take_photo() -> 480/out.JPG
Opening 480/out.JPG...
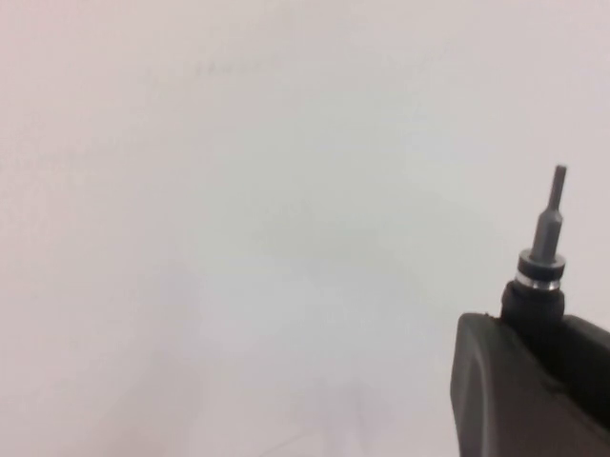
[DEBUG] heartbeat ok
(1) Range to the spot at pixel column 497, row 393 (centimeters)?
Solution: About 7.9 cm
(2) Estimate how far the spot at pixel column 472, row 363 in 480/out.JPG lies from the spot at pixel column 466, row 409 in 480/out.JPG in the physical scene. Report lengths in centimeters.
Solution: About 1.0 cm
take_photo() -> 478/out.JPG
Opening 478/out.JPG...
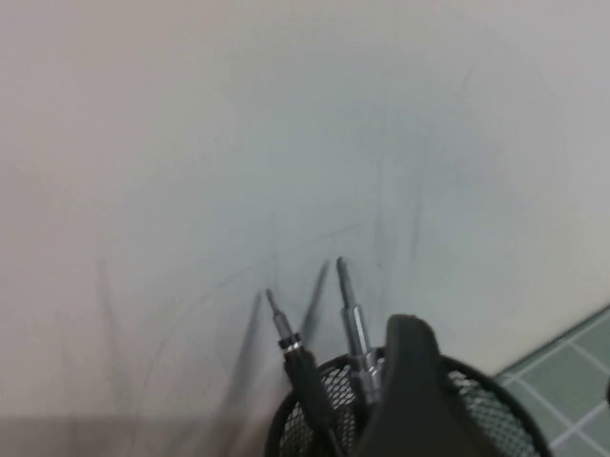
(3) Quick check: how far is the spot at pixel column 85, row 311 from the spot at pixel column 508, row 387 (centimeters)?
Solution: About 25.4 cm
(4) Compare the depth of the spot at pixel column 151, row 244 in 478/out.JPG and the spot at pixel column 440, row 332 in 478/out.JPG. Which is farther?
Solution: The spot at pixel column 440, row 332 in 478/out.JPG
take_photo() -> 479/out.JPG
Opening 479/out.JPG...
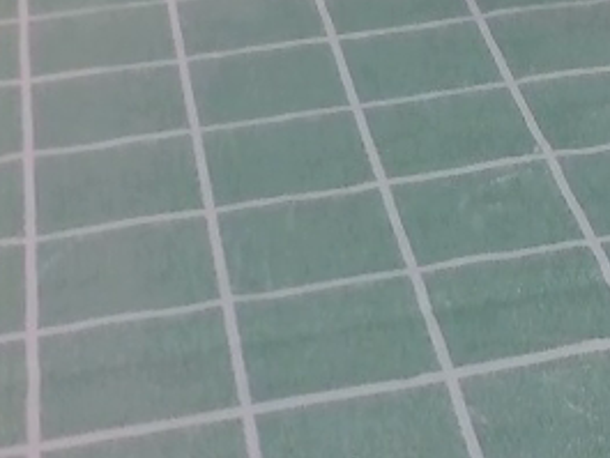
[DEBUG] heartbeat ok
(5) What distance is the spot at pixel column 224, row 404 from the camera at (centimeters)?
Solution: About 34.2 cm
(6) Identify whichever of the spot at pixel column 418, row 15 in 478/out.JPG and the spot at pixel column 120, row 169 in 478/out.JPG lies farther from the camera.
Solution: The spot at pixel column 418, row 15 in 478/out.JPG
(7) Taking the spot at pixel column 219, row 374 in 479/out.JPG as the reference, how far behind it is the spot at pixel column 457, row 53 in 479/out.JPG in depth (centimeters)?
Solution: About 10.8 cm
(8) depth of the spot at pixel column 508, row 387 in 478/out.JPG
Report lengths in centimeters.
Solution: About 33.5 cm
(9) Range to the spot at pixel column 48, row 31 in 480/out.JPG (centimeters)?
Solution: About 23.4 cm
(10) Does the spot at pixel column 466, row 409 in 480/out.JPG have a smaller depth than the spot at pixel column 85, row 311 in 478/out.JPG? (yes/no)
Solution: Yes
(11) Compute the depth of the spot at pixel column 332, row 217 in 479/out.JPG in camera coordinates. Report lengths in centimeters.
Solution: About 39.7 cm
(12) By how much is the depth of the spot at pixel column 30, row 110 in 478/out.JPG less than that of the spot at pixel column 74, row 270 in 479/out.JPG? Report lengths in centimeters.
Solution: 25.3 cm
